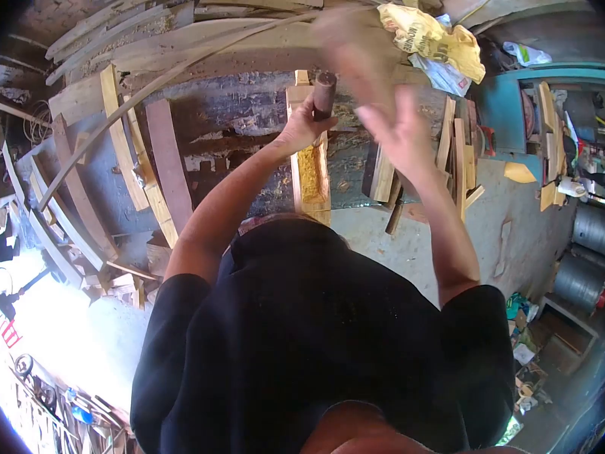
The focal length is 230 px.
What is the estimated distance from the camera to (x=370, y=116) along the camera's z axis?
0.802 ft

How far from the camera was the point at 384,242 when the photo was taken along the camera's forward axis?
148.4 cm

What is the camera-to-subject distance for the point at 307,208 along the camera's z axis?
1.870 feet

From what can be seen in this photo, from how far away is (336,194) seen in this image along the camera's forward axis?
0.626 meters

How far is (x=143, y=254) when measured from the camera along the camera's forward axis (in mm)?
1212

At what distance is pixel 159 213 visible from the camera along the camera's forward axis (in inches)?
21.26

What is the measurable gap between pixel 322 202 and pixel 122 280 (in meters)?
1.423

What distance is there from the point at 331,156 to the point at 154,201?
494 millimetres

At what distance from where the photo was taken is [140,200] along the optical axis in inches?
20.41

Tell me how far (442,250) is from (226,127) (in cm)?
55.2

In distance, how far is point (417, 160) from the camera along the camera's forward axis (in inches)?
9.97

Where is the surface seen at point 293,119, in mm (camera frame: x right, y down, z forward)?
(-16, -179, 359)

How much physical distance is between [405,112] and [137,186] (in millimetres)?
635

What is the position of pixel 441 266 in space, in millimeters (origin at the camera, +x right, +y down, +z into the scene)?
(219, 63, 318)

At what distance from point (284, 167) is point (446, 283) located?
0.458 meters

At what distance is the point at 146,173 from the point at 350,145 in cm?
55.4

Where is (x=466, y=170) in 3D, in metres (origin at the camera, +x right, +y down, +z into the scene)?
(0.569, -0.199, 0.646)

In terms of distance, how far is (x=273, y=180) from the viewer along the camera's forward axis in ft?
1.936
